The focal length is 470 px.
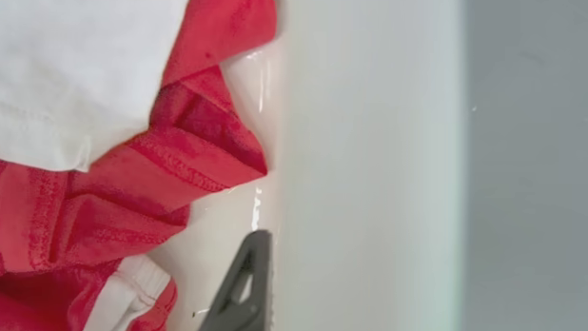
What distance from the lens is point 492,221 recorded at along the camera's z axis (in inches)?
7.84

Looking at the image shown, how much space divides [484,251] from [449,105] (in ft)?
0.212

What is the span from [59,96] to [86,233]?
51 mm

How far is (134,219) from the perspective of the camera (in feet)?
0.600

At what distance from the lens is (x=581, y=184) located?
19.3 centimetres

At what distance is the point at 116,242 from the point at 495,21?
16.9 centimetres

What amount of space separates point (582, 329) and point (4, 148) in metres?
0.241

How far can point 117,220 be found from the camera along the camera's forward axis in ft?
0.591

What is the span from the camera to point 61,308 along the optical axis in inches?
6.91

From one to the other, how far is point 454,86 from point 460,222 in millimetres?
56

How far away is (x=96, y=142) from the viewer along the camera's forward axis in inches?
6.75

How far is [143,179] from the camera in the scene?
7.13 inches

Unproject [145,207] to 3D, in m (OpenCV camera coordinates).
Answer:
(-0.059, 0.017, 0.186)

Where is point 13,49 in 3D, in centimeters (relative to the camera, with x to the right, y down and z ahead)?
(-9.4, -3.9, 16.0)

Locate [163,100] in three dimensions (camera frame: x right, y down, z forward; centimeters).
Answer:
(-5.0, -2.5, 18.4)

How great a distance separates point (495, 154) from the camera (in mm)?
195

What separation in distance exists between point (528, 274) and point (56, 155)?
194mm

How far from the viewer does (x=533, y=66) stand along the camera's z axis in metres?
0.189
